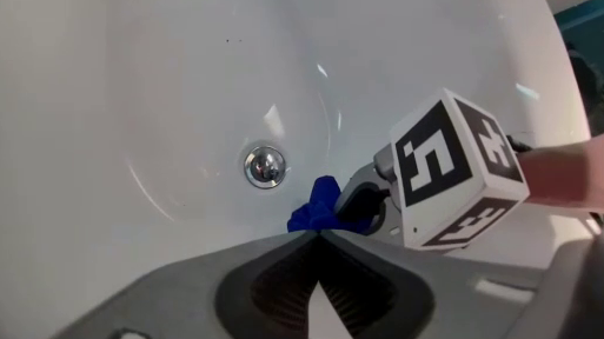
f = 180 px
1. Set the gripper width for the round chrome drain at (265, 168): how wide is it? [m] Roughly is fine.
0.06
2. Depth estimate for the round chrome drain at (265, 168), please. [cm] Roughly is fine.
26
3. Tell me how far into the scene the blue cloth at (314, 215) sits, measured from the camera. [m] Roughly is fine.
0.20
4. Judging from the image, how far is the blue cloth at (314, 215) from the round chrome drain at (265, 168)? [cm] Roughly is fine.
11
